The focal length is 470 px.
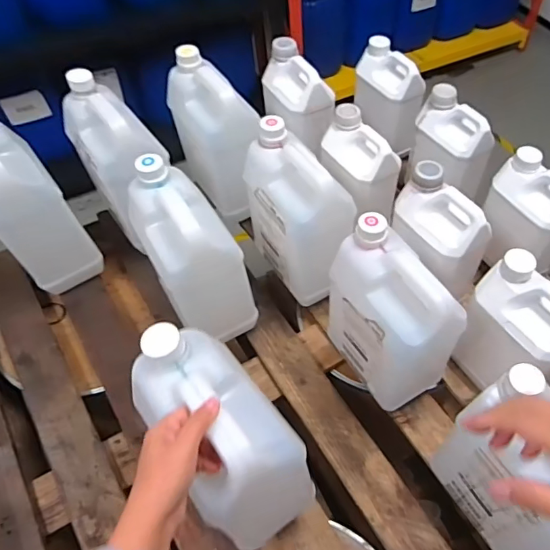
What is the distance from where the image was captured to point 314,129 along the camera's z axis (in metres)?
1.02

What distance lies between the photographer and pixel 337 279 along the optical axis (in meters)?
0.69

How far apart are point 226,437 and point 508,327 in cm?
43.6

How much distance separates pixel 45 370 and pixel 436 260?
715mm

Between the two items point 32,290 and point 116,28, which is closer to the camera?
point 32,290

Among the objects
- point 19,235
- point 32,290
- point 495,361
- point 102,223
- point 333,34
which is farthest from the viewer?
point 333,34

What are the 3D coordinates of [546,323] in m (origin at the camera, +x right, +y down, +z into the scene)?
(0.385, 0.069, 0.617)

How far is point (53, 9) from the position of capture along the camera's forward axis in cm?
184.7

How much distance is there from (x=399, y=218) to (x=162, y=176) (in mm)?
390

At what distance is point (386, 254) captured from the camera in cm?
62.0

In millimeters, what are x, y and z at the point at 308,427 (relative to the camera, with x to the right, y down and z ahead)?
(62, 262, 777)

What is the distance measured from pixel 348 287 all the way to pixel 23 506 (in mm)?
612

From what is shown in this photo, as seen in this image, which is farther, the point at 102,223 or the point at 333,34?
the point at 333,34

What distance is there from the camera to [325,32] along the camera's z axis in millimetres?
2328

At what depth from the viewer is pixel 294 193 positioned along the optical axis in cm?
76.1

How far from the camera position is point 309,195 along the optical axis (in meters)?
0.73

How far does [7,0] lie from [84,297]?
131.1 cm

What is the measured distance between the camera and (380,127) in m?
1.11

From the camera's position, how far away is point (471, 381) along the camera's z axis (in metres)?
0.79

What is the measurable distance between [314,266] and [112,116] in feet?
1.34

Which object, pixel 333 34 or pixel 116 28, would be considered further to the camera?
pixel 333 34

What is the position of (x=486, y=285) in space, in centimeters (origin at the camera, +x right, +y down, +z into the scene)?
(31.3, 1.7, 65.9)

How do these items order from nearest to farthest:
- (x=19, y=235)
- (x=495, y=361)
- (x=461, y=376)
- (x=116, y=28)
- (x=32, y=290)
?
(x=495, y=361)
(x=461, y=376)
(x=19, y=235)
(x=32, y=290)
(x=116, y=28)
